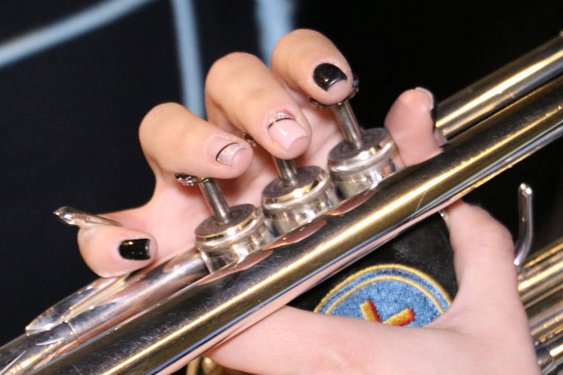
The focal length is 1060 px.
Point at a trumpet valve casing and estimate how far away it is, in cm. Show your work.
Position in the image: (232, 236)
Edges: (200, 252), (264, 218)
Size in pixels = √((264 - 200)² + (252 - 218)²) = 72 px
Physical size ≈ 2.3 cm
Depth = focal length × physical size / size in pixels = 1060 × 2.3 / 72 = 33.9 cm
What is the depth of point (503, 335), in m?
0.34
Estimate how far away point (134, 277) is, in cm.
36.5
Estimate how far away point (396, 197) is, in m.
0.33
